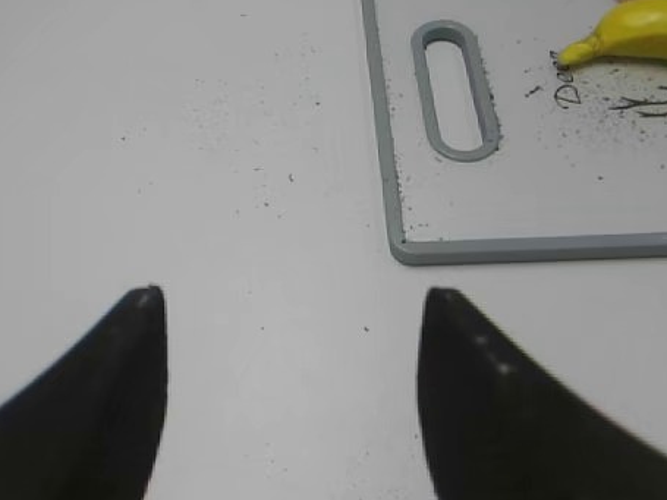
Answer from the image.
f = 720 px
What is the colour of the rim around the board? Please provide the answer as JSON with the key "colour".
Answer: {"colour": "grey"}
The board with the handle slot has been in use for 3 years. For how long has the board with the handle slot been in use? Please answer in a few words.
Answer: 3 years
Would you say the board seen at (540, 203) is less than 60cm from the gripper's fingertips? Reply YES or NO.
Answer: YES
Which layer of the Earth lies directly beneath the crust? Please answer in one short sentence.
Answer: The mantle lies directly beneath the Earth's crust.
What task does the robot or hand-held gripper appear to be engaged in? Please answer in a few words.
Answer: Possibly handling items on a tabletop
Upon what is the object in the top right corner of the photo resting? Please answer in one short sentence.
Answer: The yellow, banana-like object is resting on the board.
